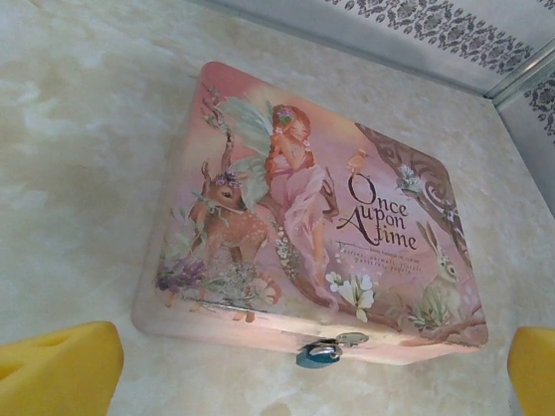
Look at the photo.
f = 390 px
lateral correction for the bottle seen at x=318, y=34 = Not in the image
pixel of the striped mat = Not in view
